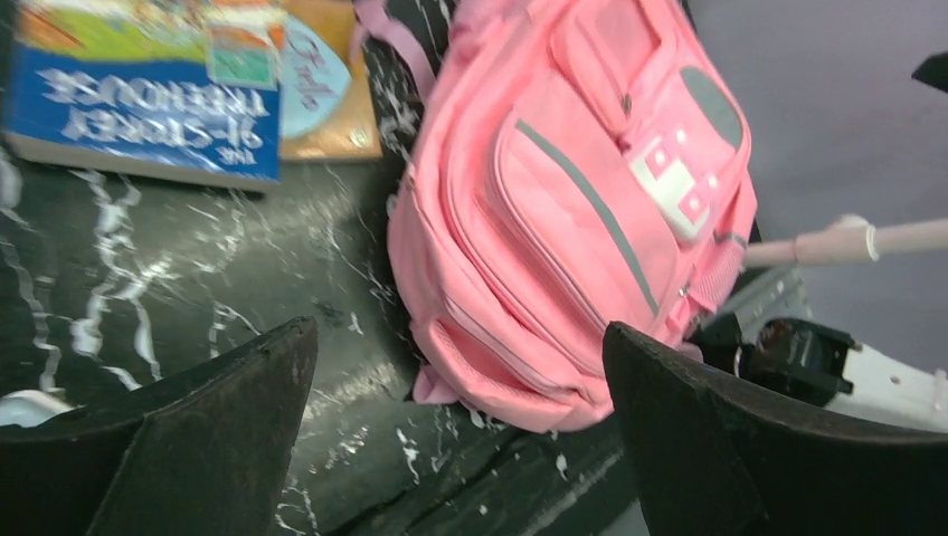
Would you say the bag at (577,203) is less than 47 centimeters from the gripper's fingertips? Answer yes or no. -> yes
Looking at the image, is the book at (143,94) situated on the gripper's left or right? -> left
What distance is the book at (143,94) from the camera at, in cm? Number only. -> 27.4
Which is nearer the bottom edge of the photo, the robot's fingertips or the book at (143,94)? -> the robot's fingertips
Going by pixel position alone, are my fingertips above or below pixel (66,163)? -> below
